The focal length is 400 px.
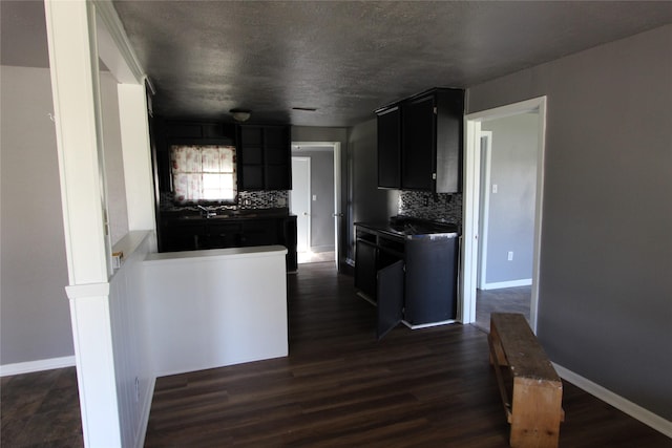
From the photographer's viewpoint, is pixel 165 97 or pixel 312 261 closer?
pixel 165 97

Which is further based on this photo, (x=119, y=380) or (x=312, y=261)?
(x=312, y=261)

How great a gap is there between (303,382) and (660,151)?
104 inches

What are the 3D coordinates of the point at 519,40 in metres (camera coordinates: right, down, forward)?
(1.09, -1.10, 2.40)

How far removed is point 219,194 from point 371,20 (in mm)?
4432

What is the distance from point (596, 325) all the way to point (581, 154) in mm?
1137

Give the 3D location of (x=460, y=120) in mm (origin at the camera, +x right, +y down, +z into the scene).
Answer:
(1159, -968, 3744)

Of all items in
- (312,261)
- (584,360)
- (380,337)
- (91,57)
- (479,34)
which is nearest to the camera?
(91,57)

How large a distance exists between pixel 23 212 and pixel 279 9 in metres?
2.55

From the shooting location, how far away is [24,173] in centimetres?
301

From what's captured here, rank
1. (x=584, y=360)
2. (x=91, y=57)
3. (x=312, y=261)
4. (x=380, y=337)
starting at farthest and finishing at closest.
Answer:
(x=312, y=261)
(x=380, y=337)
(x=584, y=360)
(x=91, y=57)

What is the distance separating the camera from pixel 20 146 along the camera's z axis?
298cm

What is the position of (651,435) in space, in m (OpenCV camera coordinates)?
(1.76, 1.18, 2.24)

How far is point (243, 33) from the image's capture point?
224 centimetres

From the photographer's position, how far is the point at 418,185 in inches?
158

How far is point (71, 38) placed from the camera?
1.47 m

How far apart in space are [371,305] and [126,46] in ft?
11.1

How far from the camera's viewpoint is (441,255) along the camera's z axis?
3.89 meters

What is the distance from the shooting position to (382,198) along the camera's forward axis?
5.48 metres

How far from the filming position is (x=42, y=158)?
9.96 feet

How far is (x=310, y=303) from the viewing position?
4.68 meters

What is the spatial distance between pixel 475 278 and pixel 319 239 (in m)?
4.27
